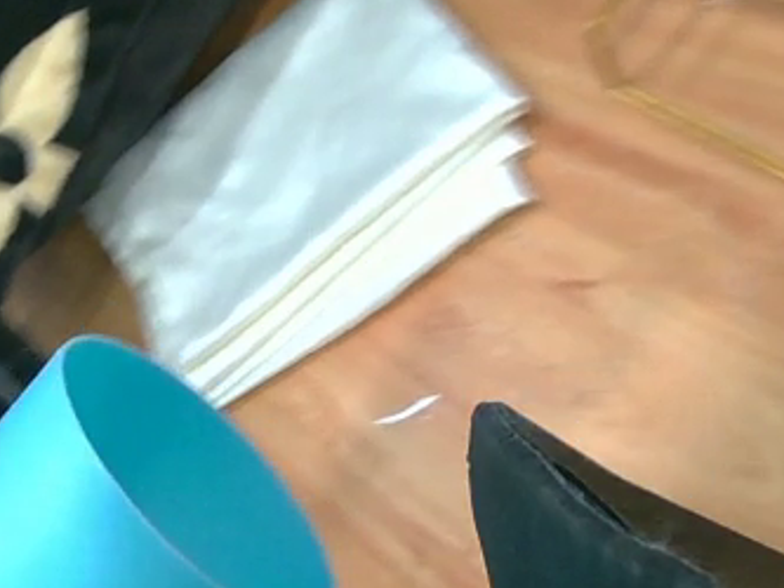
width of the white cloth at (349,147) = 0.241 m
